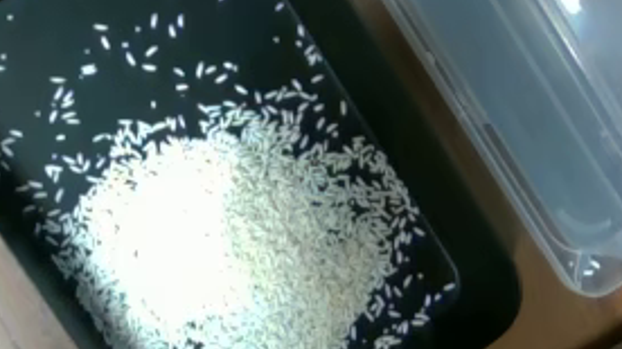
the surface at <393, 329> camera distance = 379 mm
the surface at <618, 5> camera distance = 422 mm
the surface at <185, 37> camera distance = 353 mm
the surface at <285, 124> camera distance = 366 mm
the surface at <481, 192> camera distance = 399 mm
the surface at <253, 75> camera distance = 362 mm
